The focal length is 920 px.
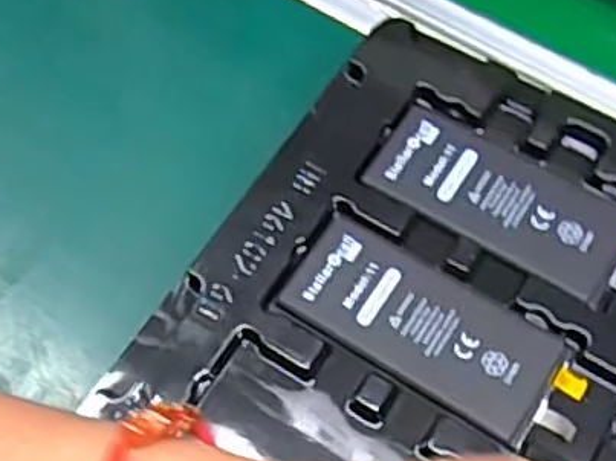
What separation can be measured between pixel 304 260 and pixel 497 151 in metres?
0.089

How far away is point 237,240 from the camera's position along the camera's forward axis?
0.345 metres

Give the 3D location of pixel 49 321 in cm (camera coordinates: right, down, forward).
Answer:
(-11.1, 3.9, 38.9)

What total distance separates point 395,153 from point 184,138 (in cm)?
11.5

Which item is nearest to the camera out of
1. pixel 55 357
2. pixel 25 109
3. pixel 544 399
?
pixel 544 399

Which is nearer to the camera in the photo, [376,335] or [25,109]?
[376,335]

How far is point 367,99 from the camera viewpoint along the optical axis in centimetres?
37.3

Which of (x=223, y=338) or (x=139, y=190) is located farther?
(x=139, y=190)

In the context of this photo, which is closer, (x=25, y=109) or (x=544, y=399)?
(x=544, y=399)

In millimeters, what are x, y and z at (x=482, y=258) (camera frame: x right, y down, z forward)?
(64, 10, 342)

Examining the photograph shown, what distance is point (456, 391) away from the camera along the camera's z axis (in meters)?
0.322

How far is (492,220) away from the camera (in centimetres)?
34.9

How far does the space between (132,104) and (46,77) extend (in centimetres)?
4.7

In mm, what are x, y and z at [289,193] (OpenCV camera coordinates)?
(-7, -14, 353)

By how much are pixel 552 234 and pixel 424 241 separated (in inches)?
1.87

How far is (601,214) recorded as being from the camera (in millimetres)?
350

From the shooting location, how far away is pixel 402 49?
38.3cm

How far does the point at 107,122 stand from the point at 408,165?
0.154m

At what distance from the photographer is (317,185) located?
35.6 centimetres

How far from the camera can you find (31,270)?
40.0 cm

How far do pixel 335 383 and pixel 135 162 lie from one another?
0.525 feet

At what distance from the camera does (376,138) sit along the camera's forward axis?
1.198 feet

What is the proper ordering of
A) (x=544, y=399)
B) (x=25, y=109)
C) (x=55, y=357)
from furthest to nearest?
(x=25, y=109)
(x=55, y=357)
(x=544, y=399)
